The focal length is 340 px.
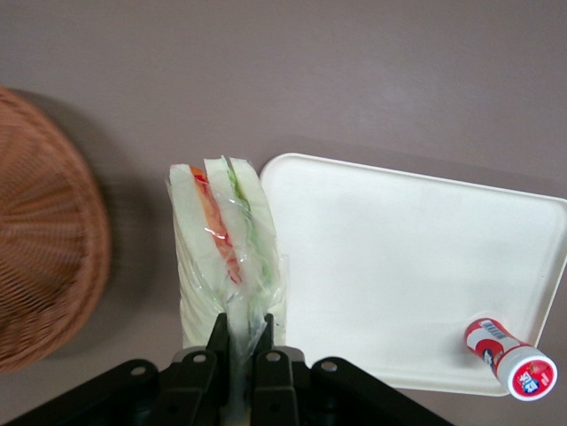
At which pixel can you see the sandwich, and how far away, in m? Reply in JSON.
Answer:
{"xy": [227, 248], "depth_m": 0.170}

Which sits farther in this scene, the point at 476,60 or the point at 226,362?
the point at 476,60

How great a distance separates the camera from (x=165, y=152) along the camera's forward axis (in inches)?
14.19

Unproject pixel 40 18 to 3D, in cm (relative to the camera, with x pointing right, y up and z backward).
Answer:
(-23.4, 18.9, -32.6)

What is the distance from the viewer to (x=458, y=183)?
0.39 m

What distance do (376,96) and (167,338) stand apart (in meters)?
0.36

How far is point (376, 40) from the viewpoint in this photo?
35.2 cm

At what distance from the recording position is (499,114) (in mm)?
377

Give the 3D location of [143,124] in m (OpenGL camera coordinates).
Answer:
(-0.147, 0.096, -0.353)

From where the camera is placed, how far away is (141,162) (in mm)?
360

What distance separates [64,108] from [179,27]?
0.14 m

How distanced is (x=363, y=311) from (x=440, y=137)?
0.718 ft

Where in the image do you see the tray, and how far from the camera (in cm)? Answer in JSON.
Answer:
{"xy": [400, 257], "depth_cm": 40.4}

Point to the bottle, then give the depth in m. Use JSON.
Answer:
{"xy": [508, 358], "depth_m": 0.378}

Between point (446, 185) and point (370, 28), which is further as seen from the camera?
point (446, 185)

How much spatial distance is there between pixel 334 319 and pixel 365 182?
16.8cm

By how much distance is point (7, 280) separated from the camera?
0.36 meters

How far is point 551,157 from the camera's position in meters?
0.39

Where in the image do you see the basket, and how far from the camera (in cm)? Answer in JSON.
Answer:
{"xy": [44, 248], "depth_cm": 35.7}

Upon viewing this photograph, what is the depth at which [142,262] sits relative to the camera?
38.2 cm

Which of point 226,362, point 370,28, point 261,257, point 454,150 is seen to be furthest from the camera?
point 454,150
